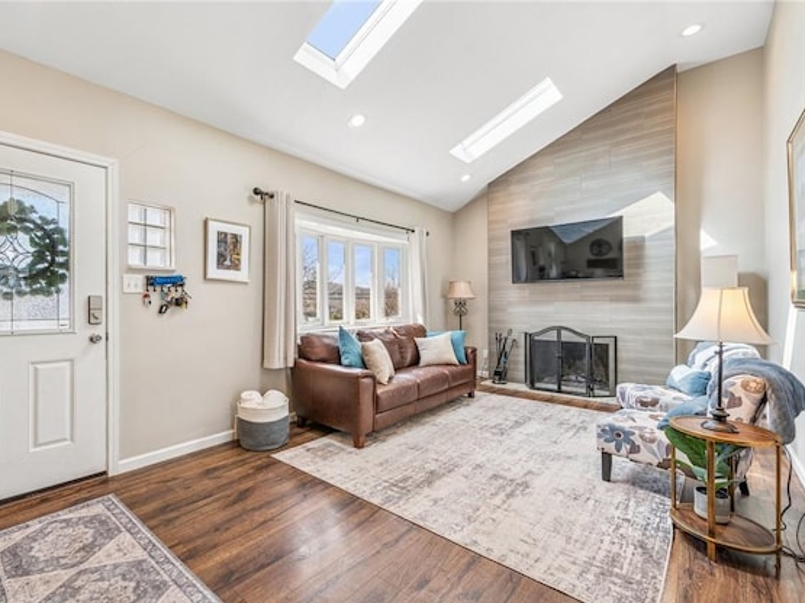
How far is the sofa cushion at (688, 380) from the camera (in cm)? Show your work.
Endpoints: (667, 376), (707, 386)
Real size ~ 29.5 cm
Size in pixels = sqrt((707 - 667)**2 + (386 - 376)**2) = 41 px
Focal length ~ 390 px
Depth = focal length * real size / size in pixels = 390 * 29.5 / 41 = 280.6 cm
